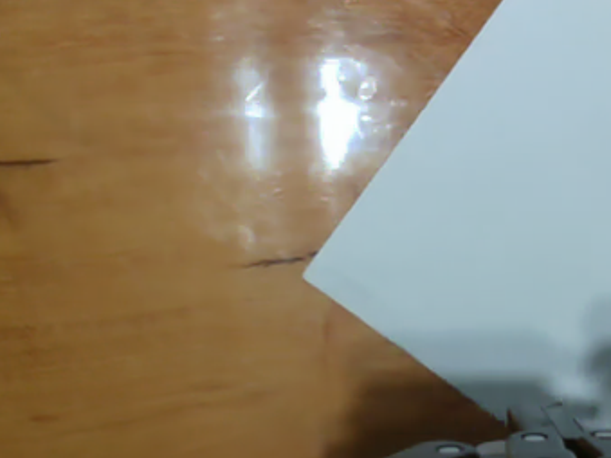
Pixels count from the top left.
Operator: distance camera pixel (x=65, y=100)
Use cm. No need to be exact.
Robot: Estimated at 43 cm.
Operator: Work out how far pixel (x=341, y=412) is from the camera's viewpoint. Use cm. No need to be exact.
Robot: Depth: 42 cm.
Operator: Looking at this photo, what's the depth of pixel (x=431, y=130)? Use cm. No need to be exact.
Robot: It's 42 cm away.
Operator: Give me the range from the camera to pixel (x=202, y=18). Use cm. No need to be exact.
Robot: Looks like 42 cm.
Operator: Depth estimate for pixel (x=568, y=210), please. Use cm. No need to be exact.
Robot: About 41 cm.
